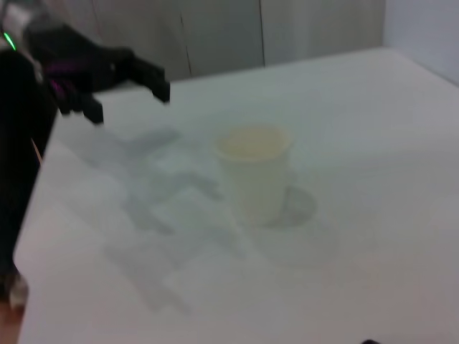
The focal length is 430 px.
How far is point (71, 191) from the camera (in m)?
0.510
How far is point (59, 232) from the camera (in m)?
0.449
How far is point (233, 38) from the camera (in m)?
1.823
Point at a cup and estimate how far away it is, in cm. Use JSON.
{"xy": [254, 174], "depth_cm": 39.0}
